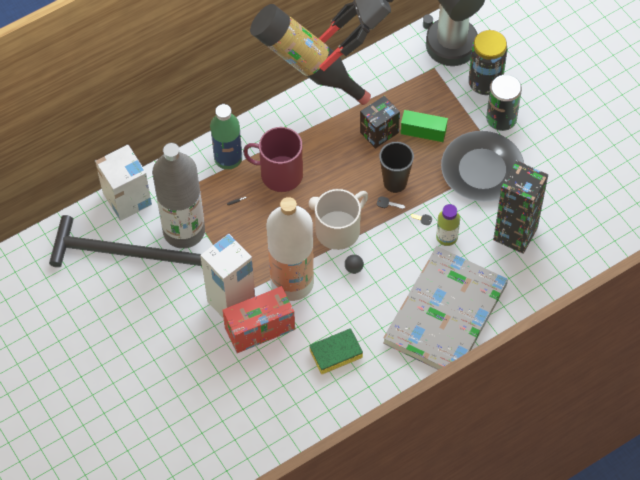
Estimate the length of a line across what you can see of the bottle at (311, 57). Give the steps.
True size ≈ 7.3 cm
Edge pixels: (301, 72), (323, 43)
Size in pixels = √((323 - 301)² + (72 - 43)²) = 36 px
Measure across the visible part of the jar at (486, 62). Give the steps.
True size ≈ 7.4 cm
Edge pixels: (471, 60), (505, 65)
Size in pixels = √((505 - 471)² + (65 - 60)²) = 34 px
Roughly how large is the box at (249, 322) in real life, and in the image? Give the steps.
True size ≈ 13.5 cm
Edge pixels: (227, 332), (291, 306)
Size in pixels = √((291 - 227)² + (332 - 306)²) = 69 px
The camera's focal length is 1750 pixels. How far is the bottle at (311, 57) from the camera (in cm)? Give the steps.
Distance from the camera = focal length × true size / size in pixels = 1750 × 7.3 / 36 = 354.9 cm
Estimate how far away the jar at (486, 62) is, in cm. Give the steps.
Distance from the camera = focal length × true size / size in pixels = 1750 × 7.4 / 34 = 380.9 cm
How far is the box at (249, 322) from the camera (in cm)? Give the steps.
Distance from the camera = focal length × true size / size in pixels = 1750 × 13.5 / 69 = 342.4 cm
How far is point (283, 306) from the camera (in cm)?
342.6
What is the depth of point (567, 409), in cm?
356.6
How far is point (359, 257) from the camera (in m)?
3.532
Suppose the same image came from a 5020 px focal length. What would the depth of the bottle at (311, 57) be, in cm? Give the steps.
Distance from the camera = focal length × true size / size in pixels = 5020 × 7.3 / 36 = 1017.9 cm
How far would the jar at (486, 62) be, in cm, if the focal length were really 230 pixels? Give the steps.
Distance from the camera = focal length × true size / size in pixels = 230 × 7.4 / 34 = 50.1 cm
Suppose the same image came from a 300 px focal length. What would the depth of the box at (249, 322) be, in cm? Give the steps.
Distance from the camera = focal length × true size / size in pixels = 300 × 13.5 / 69 = 58.7 cm
